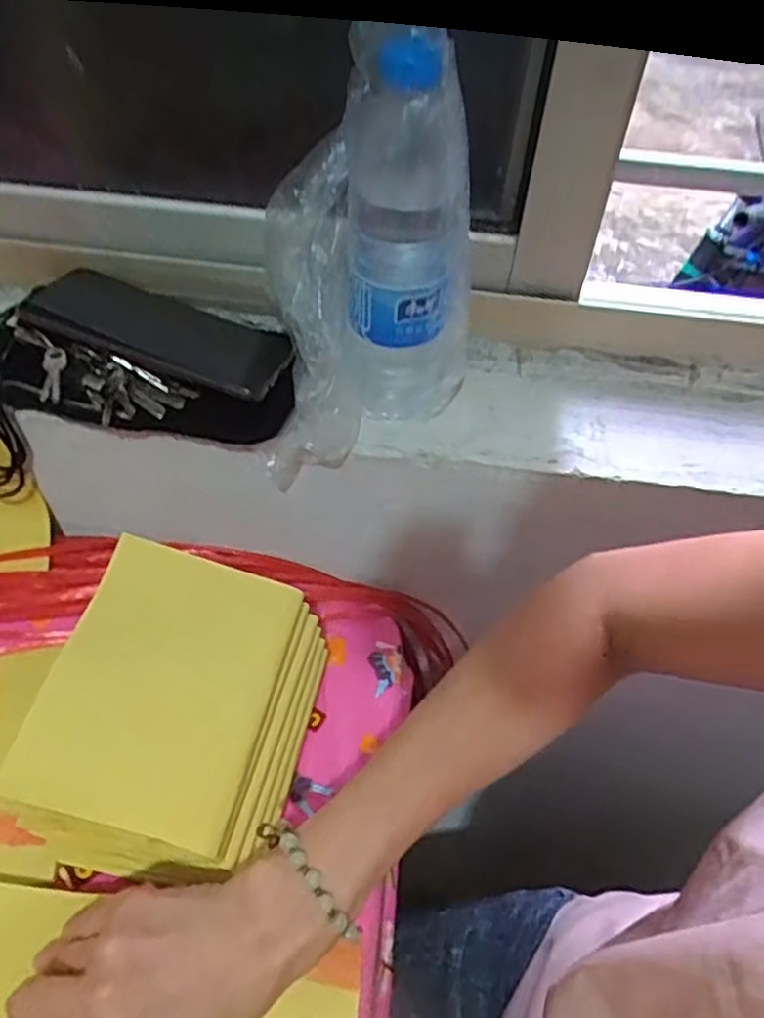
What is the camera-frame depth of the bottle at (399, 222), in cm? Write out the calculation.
Edge pixels: (409, 28), (406, 419)
Actual size parallel to the image plane ~ 24.2 cm
Apparent size = sqrt((409 - 406)**2 + (419 - 28)**2) = 391 px
Focal length ~ 730 px
Depth = focal length * actual size / apparent size = 730 * 24.2 / 391 = 45.2 cm
